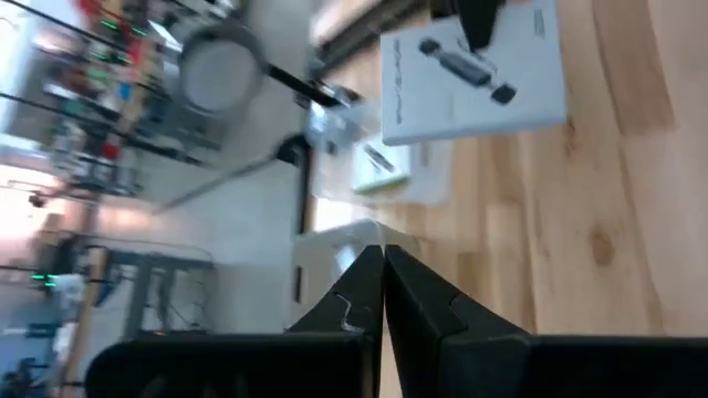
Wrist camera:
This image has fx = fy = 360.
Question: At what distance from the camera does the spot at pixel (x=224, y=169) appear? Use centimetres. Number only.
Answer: 353.2

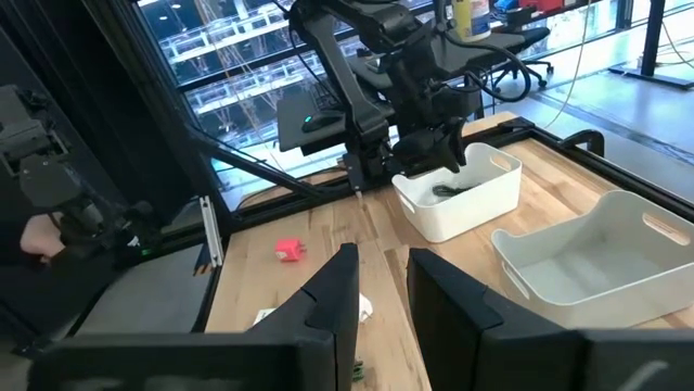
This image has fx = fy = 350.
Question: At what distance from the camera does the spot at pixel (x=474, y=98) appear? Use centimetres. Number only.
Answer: 53.5

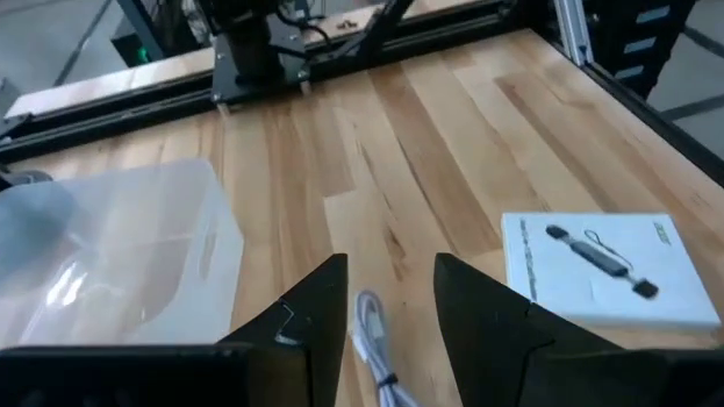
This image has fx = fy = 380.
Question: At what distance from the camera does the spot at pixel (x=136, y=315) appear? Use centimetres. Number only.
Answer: 30.4

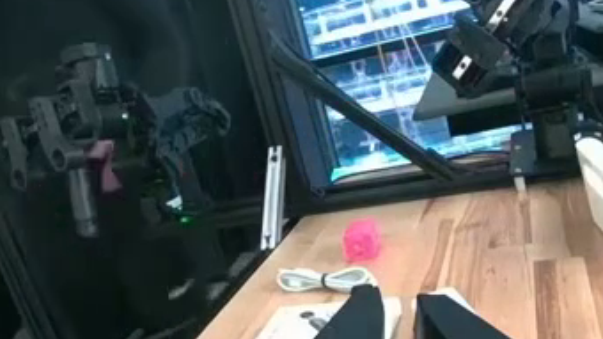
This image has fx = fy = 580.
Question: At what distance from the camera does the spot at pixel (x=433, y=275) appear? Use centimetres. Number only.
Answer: 54.2

